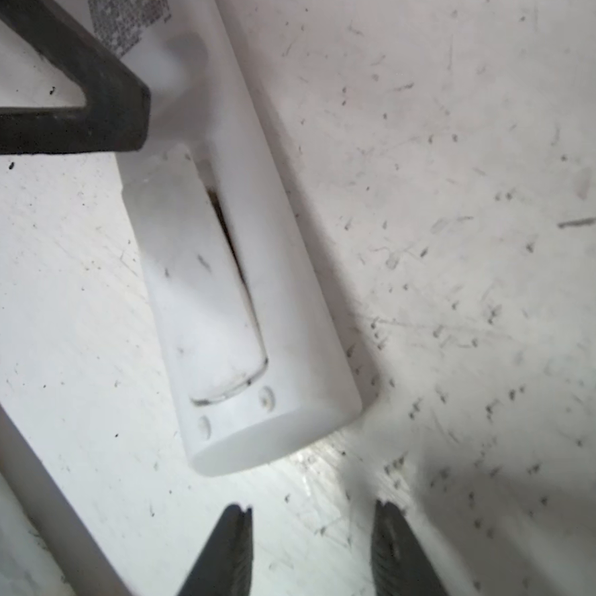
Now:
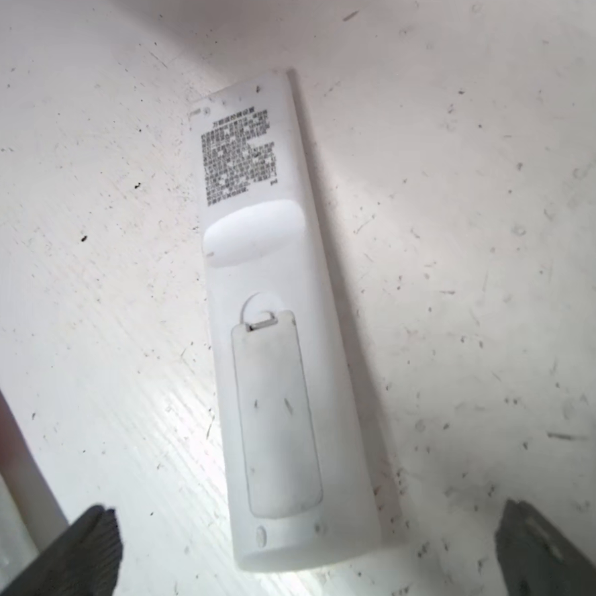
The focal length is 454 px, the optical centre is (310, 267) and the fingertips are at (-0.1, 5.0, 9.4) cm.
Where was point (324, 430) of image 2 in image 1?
[260, 286]
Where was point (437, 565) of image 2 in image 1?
[435, 423]
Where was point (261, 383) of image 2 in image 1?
[167, 245]
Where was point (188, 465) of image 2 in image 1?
[144, 375]
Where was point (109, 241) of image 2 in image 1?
[35, 160]
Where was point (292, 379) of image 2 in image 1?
[202, 230]
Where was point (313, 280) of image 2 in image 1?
[232, 118]
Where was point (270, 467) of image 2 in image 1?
[199, 342]
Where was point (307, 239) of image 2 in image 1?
[218, 73]
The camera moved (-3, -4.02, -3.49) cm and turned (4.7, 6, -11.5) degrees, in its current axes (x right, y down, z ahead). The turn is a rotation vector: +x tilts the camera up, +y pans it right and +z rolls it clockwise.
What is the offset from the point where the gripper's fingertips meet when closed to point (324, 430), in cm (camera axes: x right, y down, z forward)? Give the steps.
Same point in image 1: (260, 286)
Lens distortion: small
Without the rotation = (260, 286) rotated by (-4.7, -6, 11.5) degrees = (204, 308)
Disparity in y = 308 − 430 = -122 px
Pixels from centre = 308 − 267 = 41 px
Depth = (focal length × move down − pixels from centre × move ahead) ÷ disparity = (454 × (-4.02) − 41 × (-3.49)) ÷ (-122) = (-1825.08 − (-143.09)) ÷ (-122) = -1681.99 ÷ (-122) = 13.8 cm
Right of the camera ≈ 0.4 cm
Down from the camera ≈ 4.7 cm
Offset = (right, down, depth) − fingertips = (0.4, 4.7, 13.8) − (-0.1, 5.0, 9.4) = (0.5, -0.3, 4.4) cm
Between the fingers? no
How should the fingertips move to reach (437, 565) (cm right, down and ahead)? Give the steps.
Same point in image 1: (435, 423)
Lens distortion: small
Without the rotation = (435, 423) rotated by (-4.7, -6, 11.5) degrees = (351, 480)
Disparity in x = 351 − 437 = -86 px
Pixels from centre = 351 − 310 = 41 px
Depth = (focal length × move right − pixels from centre × move ahead) ÷ disparity = (454 × (-3) − 41 × (-3.49)) ÷ (-86) = (-1362 − (-143.09)) ÷ (-86) = -1218.91 ÷ (-86) = 14.2 cm
Right of the camera ≈ 4.0 cm
Down from the camera ≈ 8.8 cm
Offset = (right, down, depth) − fingertips = (4.0, 8.8, 14.2) − (-0.1, 5.0, 9.4) = (4.1, 3.8, 4.8) cm
Between the fingers? no
